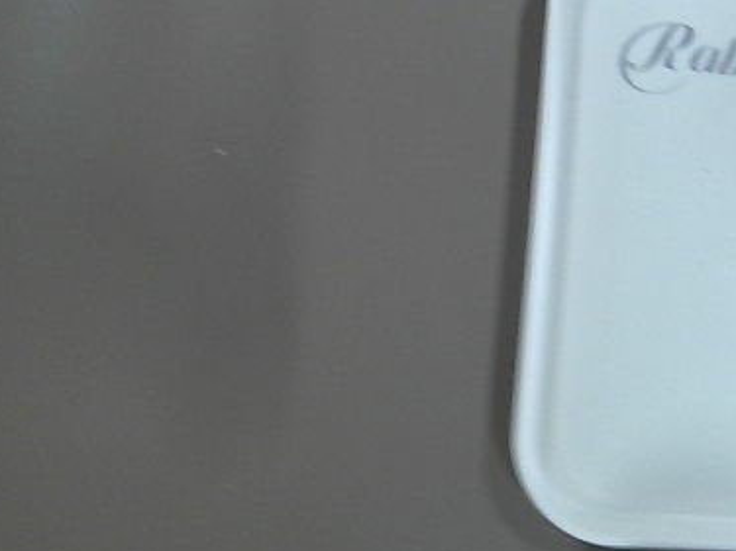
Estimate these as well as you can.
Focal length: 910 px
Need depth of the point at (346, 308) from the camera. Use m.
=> ~0.308 m
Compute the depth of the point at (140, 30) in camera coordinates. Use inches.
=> ~12.8 in
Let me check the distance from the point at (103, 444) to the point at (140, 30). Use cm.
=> ~14.1 cm
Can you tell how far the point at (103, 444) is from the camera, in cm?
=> ~29.9 cm
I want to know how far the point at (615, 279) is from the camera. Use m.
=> ~0.309 m
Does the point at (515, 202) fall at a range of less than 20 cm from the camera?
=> no
